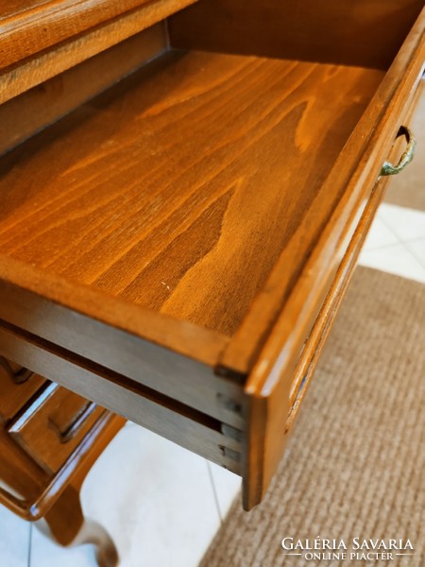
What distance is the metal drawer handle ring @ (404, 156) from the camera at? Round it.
~82 cm
